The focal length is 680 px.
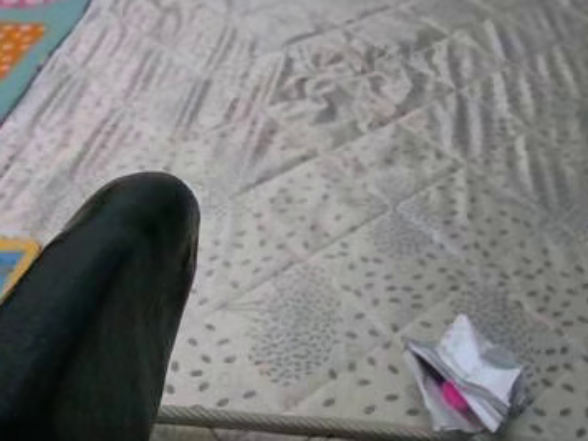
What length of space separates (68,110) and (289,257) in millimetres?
305

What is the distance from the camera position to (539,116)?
674 millimetres

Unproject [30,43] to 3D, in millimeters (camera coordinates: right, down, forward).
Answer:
(-298, -203, 793)

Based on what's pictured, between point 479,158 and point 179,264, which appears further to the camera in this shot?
point 479,158

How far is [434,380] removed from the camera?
1.391 ft

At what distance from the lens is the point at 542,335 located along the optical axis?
0.478m

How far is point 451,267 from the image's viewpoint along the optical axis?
52.6 cm

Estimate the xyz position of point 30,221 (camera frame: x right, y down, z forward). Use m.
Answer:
(-0.214, 0.000, 0.581)

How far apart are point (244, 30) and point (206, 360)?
0.464m

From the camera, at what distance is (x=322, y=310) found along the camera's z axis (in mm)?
501

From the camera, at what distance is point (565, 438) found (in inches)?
16.62

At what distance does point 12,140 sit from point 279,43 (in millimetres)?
305

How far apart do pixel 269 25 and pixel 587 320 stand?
521 mm

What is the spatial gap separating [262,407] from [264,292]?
0.094m

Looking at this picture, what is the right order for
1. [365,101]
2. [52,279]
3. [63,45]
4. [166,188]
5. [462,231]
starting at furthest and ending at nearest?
[63,45]
[365,101]
[462,231]
[166,188]
[52,279]

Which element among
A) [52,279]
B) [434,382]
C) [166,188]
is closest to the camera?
[52,279]

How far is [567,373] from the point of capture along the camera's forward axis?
45.4 centimetres

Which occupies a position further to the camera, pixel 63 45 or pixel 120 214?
pixel 63 45

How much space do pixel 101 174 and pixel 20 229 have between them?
0.275 ft

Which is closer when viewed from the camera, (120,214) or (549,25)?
(120,214)

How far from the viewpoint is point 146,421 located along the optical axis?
0.089 metres

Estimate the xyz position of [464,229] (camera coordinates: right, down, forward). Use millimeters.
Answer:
(145, 8, 556)

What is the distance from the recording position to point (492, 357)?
0.437 metres
